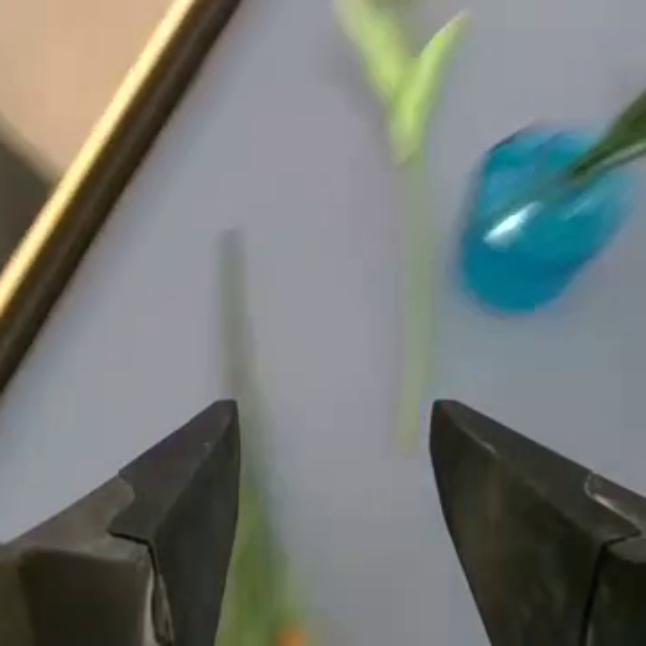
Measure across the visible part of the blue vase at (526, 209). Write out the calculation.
Actual size ~ 5.9 cm
Edge pixels: (481, 167), (585, 263)
Size in pixels = sqrt((585 - 481)**2 + (263 - 167)**2) = 142 px
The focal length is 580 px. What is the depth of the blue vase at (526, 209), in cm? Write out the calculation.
Depth = focal length * actual size / size in pixels = 580 * 5.9 / 142 = 24.1 cm
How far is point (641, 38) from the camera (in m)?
0.34
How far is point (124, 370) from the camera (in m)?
0.34
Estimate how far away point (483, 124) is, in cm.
34.3
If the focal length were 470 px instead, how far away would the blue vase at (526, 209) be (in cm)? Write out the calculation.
Depth = focal length * actual size / size in pixels = 470 * 5.9 / 142 = 19.5 cm
